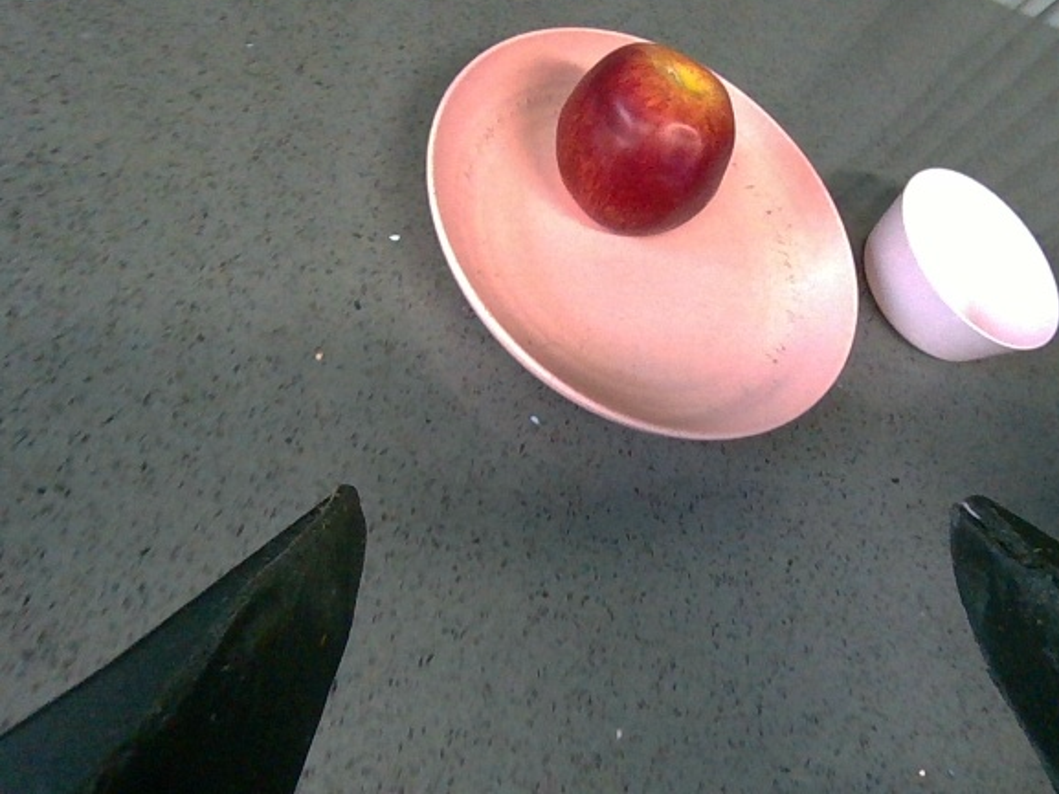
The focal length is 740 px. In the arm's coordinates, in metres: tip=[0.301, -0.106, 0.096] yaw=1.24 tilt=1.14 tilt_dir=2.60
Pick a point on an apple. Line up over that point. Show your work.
Apple: pixel (646, 138)
Going straight down, the gripper lands at: (380, 688)
Gap right in the picture: about 0.061 m
Gap up in the picture: about 0.207 m
Picture right, in the arm's axes = (cos(yaw), sin(yaw)) = (cos(1.24), sin(1.24)) = (0.325, 0.946)
Picture up, in the arm's axes = (-sin(yaw), cos(yaw)) = (-0.946, 0.325)
Move = gap right * picture right + gap up * picture up = 0.061 * (0.325, 0.946) + 0.207 * (-0.946, 0.325) = (-0.176, 0.125) m
New position = tip + move = (0.301, -0.106) + (-0.176, 0.125) = (0.125, 0.019) m
Distance to move = sqrt((-0.176)^2 + 0.125^2) = 0.216 m
Lined up already (within 0.02 m)? 0.216 >= 0.02, so no
